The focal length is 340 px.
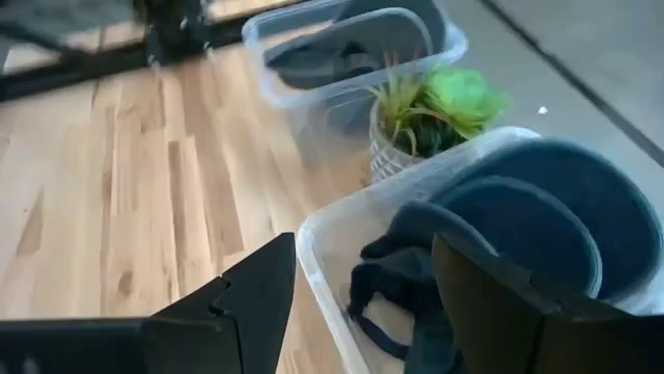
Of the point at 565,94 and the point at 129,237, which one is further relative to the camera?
the point at 565,94

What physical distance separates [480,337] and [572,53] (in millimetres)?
2266

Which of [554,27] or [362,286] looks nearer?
[362,286]

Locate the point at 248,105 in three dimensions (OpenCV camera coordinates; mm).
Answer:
(-157, -145, 591)

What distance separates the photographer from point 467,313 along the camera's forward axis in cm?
8.4

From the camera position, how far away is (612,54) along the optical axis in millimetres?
1780

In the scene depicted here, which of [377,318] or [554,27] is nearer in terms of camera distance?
[377,318]

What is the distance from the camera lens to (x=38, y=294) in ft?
1.39

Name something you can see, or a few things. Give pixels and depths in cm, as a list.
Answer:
- potted green plant (436,109): 33.1 cm

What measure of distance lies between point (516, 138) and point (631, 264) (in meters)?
0.13

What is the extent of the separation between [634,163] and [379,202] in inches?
63.33

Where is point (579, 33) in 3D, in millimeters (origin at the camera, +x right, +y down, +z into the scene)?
(1379, -880, 1904)

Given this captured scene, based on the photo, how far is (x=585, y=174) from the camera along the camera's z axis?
0.25 meters

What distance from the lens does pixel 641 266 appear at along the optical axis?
0.24 meters

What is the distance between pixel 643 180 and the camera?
132.7 cm

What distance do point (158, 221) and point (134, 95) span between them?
0.30 metres

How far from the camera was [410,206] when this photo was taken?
28.5 centimetres

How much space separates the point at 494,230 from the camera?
285 millimetres
